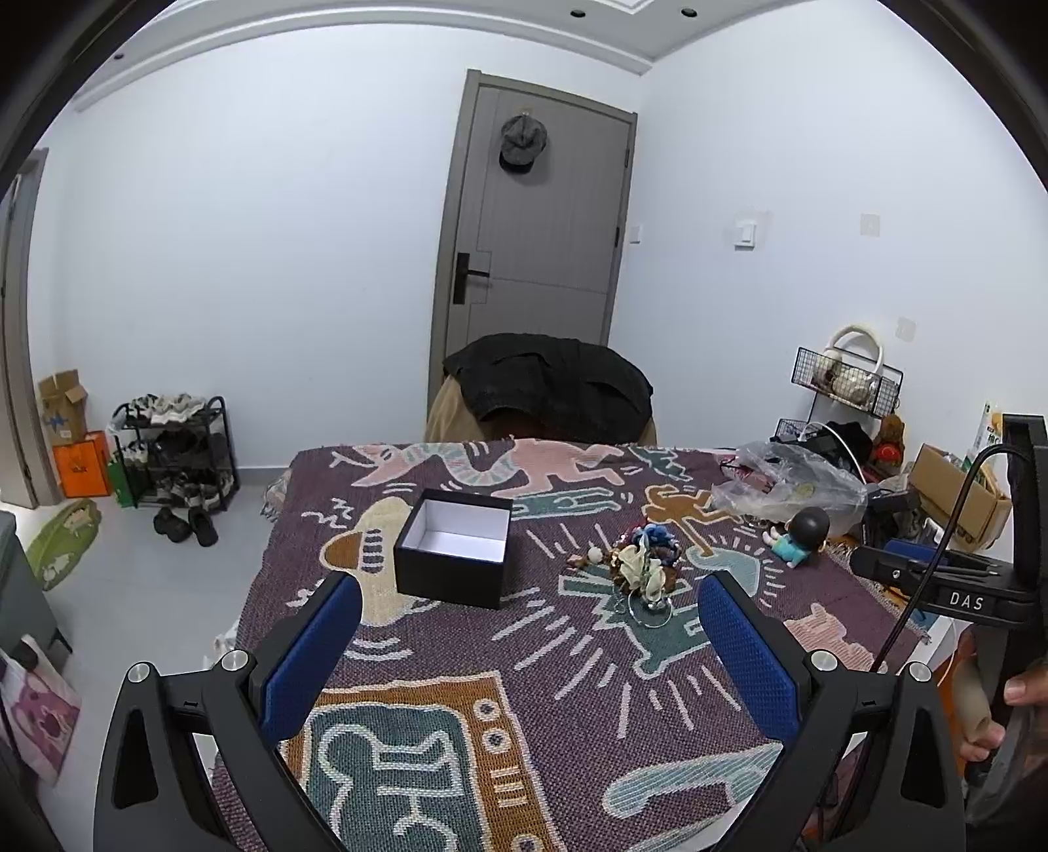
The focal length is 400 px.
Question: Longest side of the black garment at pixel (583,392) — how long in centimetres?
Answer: 47.2 cm.

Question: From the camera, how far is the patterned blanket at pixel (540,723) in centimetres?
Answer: 25.9 cm.

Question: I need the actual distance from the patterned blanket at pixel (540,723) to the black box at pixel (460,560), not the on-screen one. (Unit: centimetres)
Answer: 15.7 cm.

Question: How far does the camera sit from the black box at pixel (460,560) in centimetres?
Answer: 34.5 cm.

